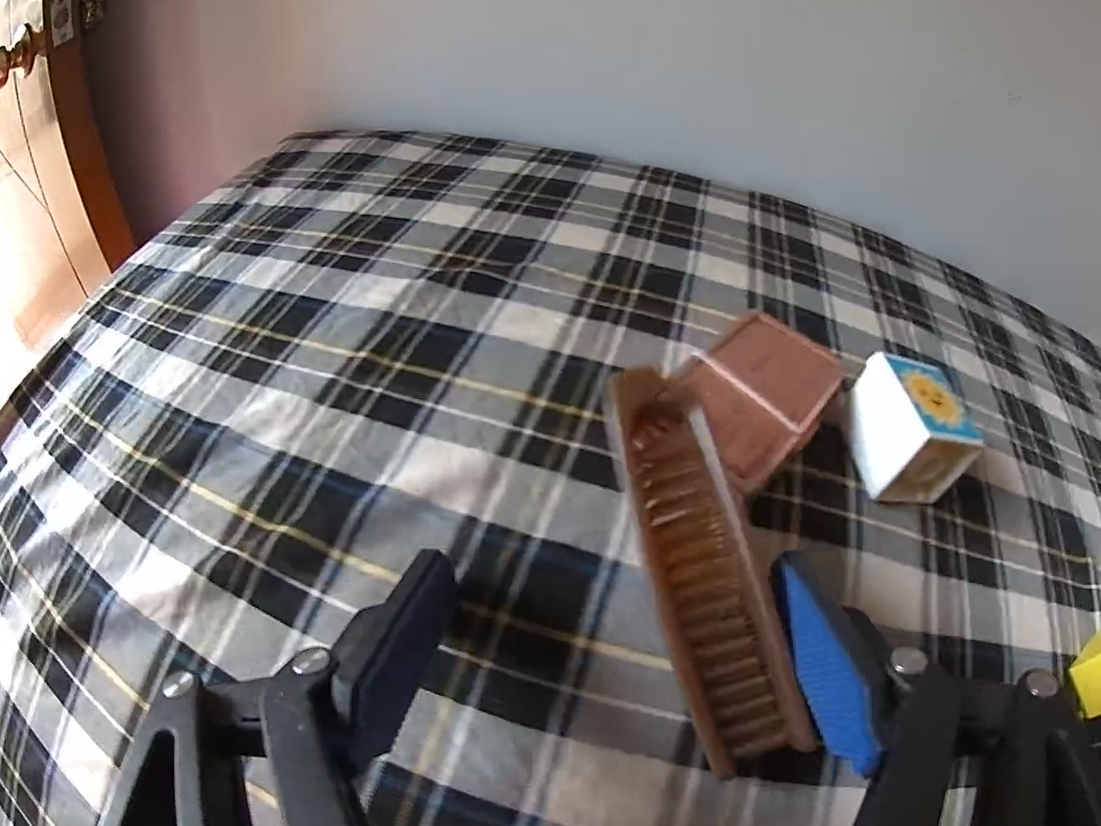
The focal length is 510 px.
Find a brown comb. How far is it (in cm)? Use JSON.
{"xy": [715, 606], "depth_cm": 10.9}
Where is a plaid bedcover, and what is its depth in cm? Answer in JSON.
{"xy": [360, 359], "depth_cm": 16.1}
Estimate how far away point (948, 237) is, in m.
0.27
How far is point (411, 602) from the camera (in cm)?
8.8
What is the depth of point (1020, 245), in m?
0.25
